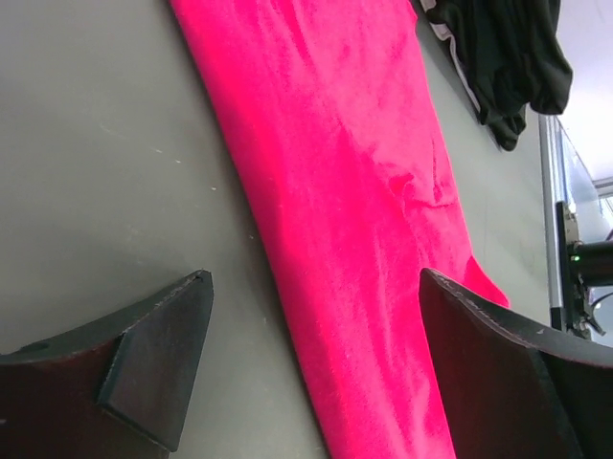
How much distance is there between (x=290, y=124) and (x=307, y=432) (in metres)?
0.149

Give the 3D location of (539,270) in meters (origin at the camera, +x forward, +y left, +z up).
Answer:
(0.463, -0.285, -0.050)

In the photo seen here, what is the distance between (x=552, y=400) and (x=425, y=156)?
0.258 meters

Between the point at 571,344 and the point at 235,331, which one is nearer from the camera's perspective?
the point at 571,344

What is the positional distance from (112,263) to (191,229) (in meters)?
0.033

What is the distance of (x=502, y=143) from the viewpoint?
0.441 m

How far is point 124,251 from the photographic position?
0.429 feet

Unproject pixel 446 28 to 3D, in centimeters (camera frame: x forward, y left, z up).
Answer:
(35.6, -13.0, 19.4)

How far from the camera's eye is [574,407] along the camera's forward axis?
0.193ft

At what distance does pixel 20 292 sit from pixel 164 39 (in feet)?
0.369

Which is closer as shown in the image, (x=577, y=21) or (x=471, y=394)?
(x=471, y=394)

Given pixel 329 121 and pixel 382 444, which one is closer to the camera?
pixel 382 444

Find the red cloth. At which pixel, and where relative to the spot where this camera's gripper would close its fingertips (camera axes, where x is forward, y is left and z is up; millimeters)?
[364,191], offset (76, -31, 42)

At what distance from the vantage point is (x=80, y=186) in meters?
0.124

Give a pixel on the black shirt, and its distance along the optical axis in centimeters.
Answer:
(498, 57), 36.1 centimeters

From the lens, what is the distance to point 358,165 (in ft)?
0.744

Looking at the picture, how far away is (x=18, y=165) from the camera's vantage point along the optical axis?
0.114 metres

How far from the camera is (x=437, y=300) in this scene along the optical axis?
12.5cm

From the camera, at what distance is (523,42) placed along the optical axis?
1.127 feet
